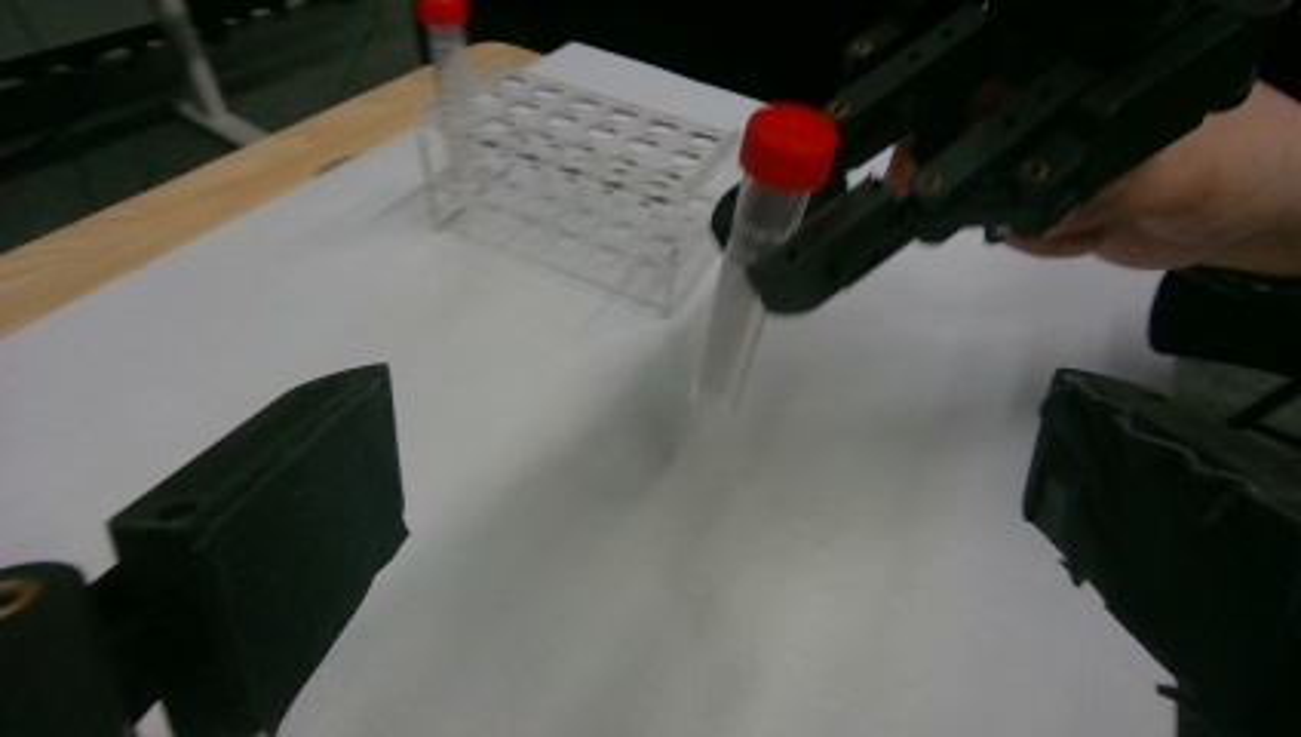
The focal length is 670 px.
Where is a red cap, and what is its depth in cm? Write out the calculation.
Location: (793, 136)
Edges: (744, 135), (833, 157)
Size in pixels = √((833 − 744)² + (157 − 135)²) = 92 px
Real size ≈ 2.1 cm
Depth = focal length × real size ÷ size in pixels = 670 × 2.1 ÷ 92 = 15.3 cm
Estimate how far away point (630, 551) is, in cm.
26.2
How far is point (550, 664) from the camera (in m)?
0.230
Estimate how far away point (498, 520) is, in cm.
26.7
